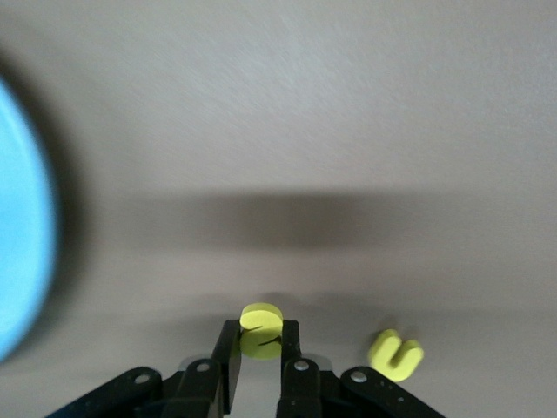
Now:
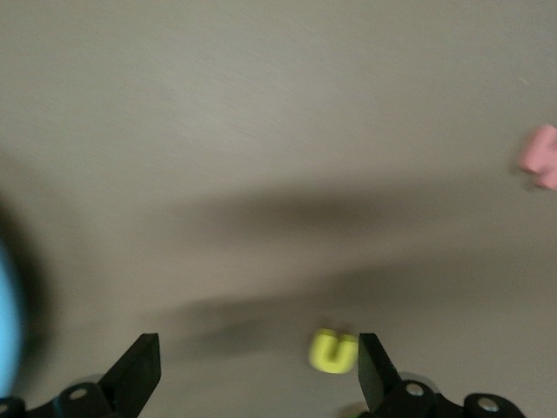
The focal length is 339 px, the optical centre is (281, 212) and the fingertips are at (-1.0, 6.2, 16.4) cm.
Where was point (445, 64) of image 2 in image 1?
out of view
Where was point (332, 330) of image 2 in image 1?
[398, 332]
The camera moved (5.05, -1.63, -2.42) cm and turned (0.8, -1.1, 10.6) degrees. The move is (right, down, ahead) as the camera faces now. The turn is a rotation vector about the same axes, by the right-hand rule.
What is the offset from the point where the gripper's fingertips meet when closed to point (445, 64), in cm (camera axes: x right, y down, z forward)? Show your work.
In image 1: out of view, so can't triangulate
Estimated depth ≈ 18.4 cm
Right of the camera = (x - centre x) * depth / focal length = (445 - 281) * 18.4 / 339 = 8.9 cm
Down from the camera = (y - centre y) * depth / focal length = (64 - 212) * 18.4 / 339 = -8.0 cm
From the fingertips = (right, down, depth) - fingertips = (8.9, -8.0, 18.4) - (-1.0, 6.2, 16.4) = (9.9, -14.2, 2.0) cm
If I closed now, would that point be between the fingertips? no
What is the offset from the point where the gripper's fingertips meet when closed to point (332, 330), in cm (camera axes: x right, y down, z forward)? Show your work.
In image 1: (398, 332)
Lens distortion: small
Without the rotation = (398, 332) rotated by (-0.8, 1.1, -10.6) degrees = (427, 314)
Parallax in x = 427 - 332 = 95 px
Pixels from centre = 427 - 281 = 146 px
Depth = (focal length * move right - pixels from centre * move ahead) / parallax = (339 * 5.05 - 146 * (-2.42)) / 95 = (1711.95 - (-353.32)) / 95 = 2065.27 / 95 = 21.7 cm
Right of the camera = (x - centre x) * depth / focal length = (332 - 281) * 21.7 / 339 = 3.3 cm
Down from the camera = (y - centre y) * depth / focal length = (330 - 212) * 21.7 / 339 = 7.6 cm
From the fingertips = (right, down, depth) - fingertips = (3.3, 7.6, 21.7) - (-1.0, 6.2, 16.4) = (4.3, 1.4, 5.3) cm
If I closed now, would that point be between the fingertips? no
